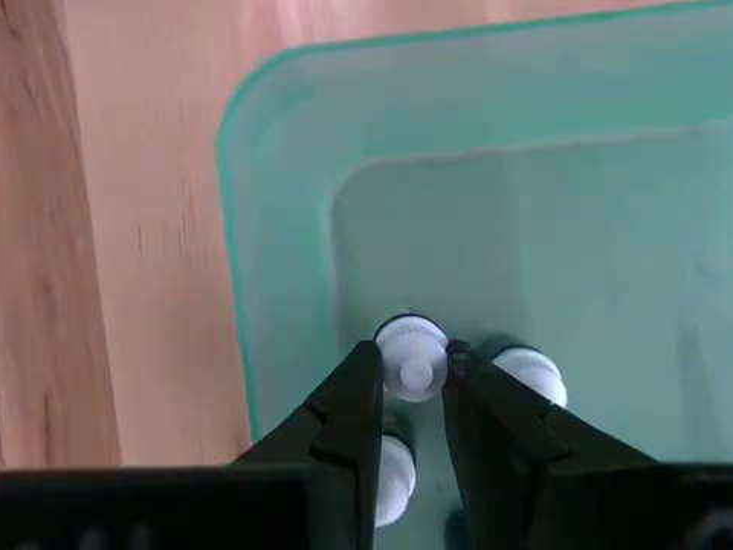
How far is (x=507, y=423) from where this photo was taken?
2.66 inches

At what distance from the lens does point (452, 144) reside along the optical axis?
0.501 ft

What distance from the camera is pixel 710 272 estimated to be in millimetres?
147

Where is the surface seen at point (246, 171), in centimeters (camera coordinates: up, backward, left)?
(3.3, -15.8, 3.8)

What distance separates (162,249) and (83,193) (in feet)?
0.109

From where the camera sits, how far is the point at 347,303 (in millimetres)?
156

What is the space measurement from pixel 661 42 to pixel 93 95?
0.180 metres

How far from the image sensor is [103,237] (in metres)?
0.162

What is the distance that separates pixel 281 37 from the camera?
0.514 feet

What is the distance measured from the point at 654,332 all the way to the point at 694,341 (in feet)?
0.039

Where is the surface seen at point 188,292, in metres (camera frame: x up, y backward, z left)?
(-0.006, -0.160, 0.058)

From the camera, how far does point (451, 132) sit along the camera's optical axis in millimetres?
153

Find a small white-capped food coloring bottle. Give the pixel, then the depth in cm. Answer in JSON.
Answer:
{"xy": [410, 344], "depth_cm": 10.4}

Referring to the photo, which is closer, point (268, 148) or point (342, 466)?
point (342, 466)

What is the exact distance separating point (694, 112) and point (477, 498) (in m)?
0.135

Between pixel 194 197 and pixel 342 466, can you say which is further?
pixel 194 197

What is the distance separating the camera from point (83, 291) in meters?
0.162

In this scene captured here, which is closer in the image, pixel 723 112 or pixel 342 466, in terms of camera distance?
pixel 342 466
